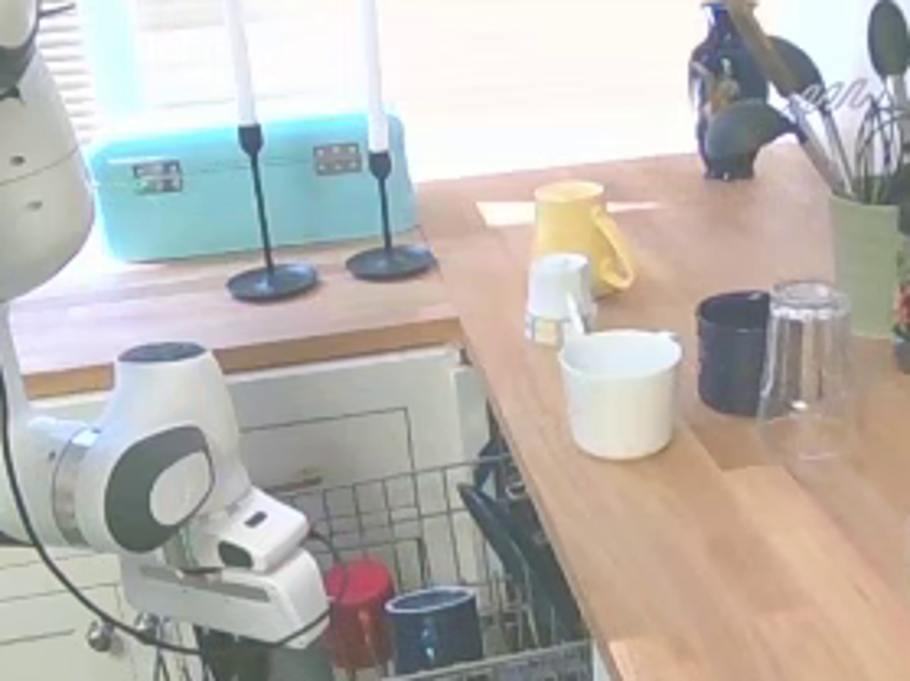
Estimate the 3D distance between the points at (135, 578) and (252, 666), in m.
0.127
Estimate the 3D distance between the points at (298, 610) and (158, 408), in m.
0.208
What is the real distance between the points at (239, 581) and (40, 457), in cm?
20.5
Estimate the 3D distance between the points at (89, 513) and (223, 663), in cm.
26.0
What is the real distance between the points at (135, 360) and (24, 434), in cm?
9.7
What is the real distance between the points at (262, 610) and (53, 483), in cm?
21.6
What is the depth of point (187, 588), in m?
1.082
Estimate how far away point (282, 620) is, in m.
1.040
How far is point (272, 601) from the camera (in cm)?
103.6
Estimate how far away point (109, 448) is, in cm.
91.8
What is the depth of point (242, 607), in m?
1.058
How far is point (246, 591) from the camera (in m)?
1.051
